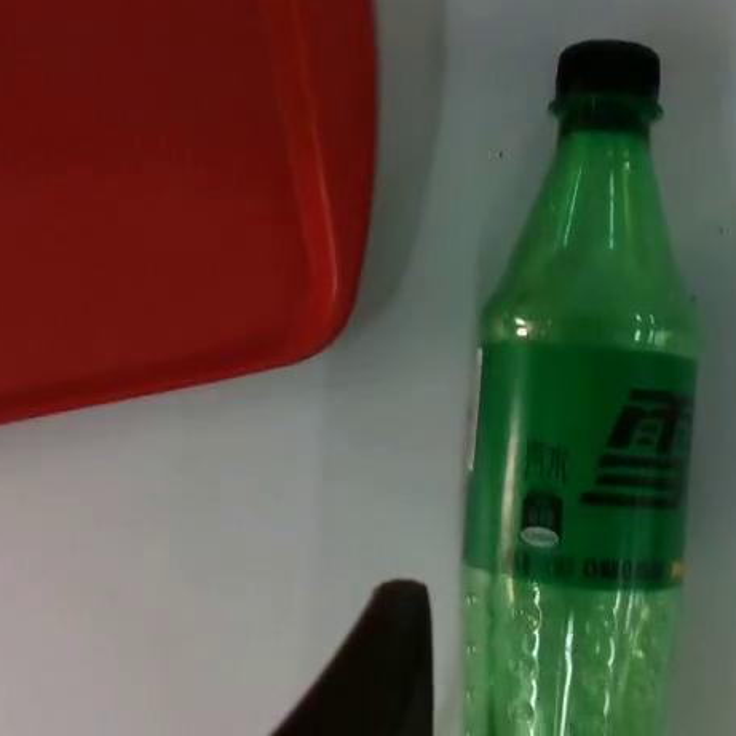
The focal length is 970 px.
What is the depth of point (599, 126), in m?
0.277
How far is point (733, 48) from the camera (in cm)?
31.7
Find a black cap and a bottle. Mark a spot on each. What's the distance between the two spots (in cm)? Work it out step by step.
Black cap: pixel (597, 66), depth: about 27.7 cm
Bottle: pixel (588, 324), depth: about 25.4 cm
Difference in the image plane: about 7.5 cm
Depth difference = 27.7 - 25.4 = 2.3 cm
Straight-line distance = sqrt(difference in the image plane^2 + depth difference^2) = sqrt(7.5^2 + 2.3^2) = 7.8 cm
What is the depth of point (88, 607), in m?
0.310
